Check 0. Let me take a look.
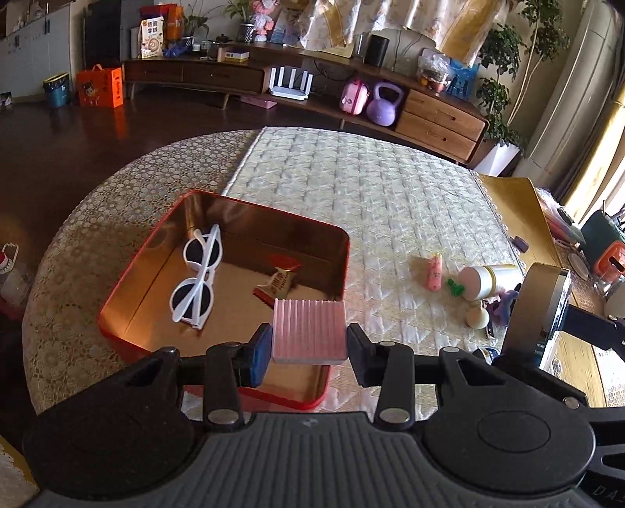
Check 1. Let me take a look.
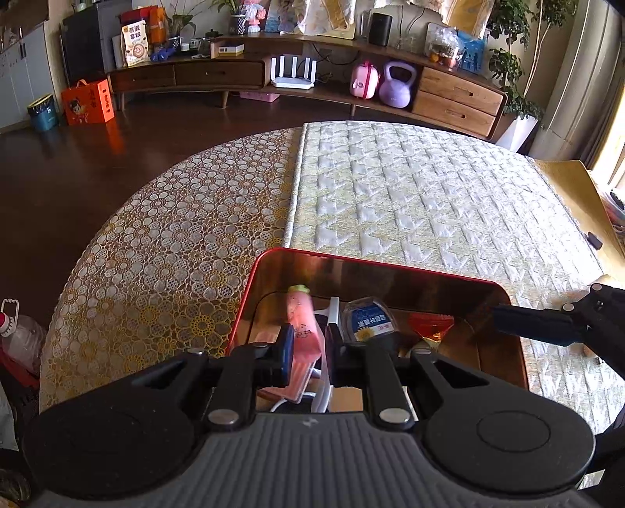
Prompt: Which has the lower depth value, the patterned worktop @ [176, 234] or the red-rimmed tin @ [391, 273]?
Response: The red-rimmed tin, I think.

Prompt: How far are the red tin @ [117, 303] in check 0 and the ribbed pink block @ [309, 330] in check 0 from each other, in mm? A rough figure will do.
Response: Approximately 169 mm.

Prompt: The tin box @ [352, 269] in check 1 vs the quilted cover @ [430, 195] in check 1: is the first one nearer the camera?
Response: yes

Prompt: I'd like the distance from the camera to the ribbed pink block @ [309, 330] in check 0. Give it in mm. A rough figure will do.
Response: Around 148 mm.

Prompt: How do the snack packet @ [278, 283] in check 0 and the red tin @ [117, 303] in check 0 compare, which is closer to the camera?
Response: The red tin is the nearer one.

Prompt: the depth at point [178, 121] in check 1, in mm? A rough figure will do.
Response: 1452 mm or so.

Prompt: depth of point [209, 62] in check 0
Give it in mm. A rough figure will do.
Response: 1420 mm or so.

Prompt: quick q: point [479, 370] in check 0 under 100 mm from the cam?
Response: yes

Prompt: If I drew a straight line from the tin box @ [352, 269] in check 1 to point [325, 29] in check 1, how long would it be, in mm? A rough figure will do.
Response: Looks like 1711 mm.

